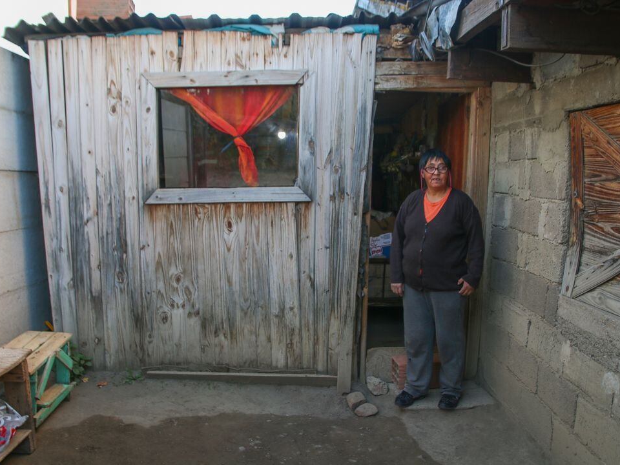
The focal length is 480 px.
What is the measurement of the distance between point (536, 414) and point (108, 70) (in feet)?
14.3

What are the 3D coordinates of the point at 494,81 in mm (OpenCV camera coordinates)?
(1355, -1112, 3508)

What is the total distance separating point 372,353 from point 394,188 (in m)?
3.46

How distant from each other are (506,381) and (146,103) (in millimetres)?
3777

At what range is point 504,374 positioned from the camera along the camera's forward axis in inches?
152

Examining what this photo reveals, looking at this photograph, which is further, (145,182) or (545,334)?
(145,182)

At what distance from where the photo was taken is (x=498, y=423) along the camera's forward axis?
3.72 m

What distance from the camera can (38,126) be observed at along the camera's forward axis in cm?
427

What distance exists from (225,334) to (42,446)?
5.29 feet

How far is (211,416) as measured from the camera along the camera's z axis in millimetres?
3955

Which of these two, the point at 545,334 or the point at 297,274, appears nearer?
the point at 545,334

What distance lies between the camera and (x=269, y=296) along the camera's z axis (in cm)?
436

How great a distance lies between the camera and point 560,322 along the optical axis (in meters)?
3.10

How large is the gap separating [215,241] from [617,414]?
3.17 m

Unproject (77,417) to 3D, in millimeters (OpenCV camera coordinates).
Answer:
(-1848, 1470, 3856)

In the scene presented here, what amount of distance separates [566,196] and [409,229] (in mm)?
1196

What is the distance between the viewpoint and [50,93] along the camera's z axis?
4247 millimetres

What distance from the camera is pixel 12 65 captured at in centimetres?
431

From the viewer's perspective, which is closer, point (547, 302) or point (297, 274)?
point (547, 302)

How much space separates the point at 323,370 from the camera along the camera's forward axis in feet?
14.6

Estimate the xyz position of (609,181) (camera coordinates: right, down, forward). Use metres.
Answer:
(1.69, -0.29, 2.68)
